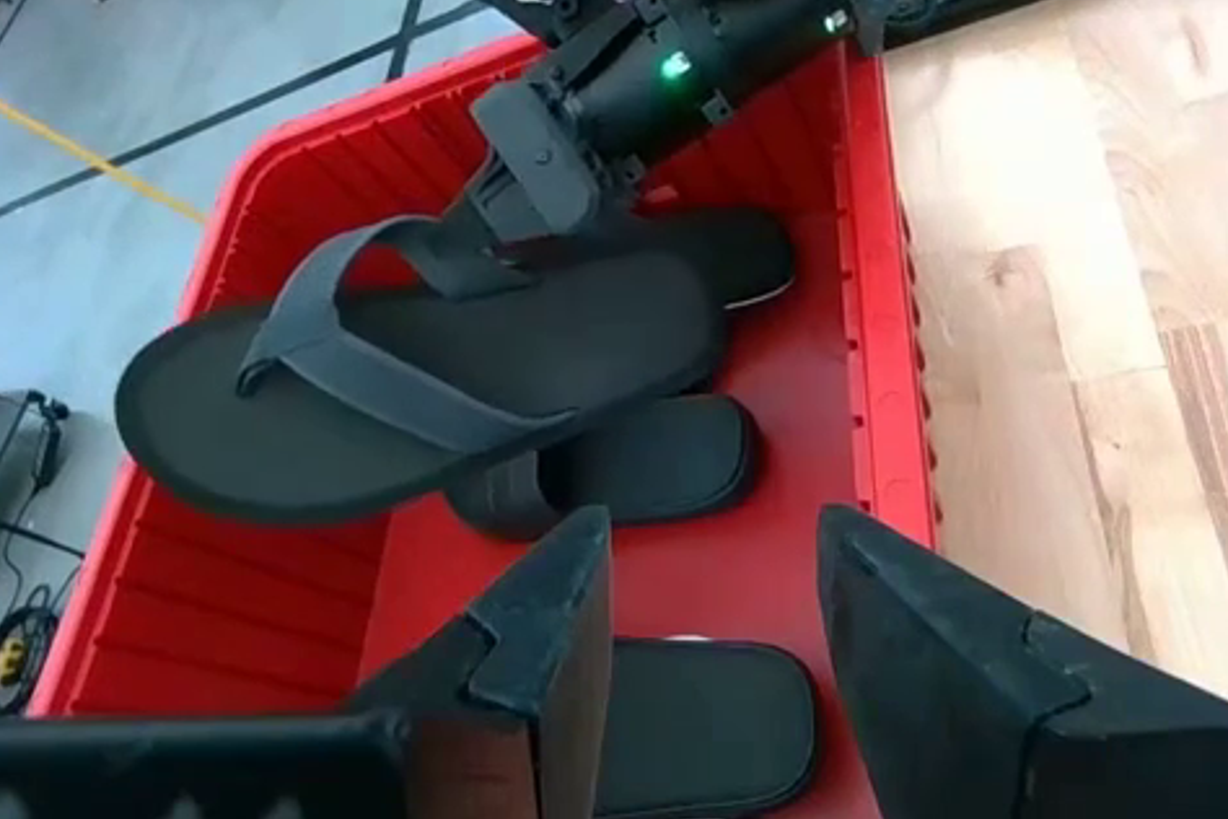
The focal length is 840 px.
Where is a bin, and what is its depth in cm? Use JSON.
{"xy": [234, 615], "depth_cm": 50.5}
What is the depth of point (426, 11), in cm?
284.7
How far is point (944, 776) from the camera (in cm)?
7.1
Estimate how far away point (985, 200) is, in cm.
53.8
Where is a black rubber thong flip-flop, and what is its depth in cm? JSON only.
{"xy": [309, 408], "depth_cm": 37.7}
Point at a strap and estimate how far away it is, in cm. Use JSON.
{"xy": [304, 340], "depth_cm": 36.3}
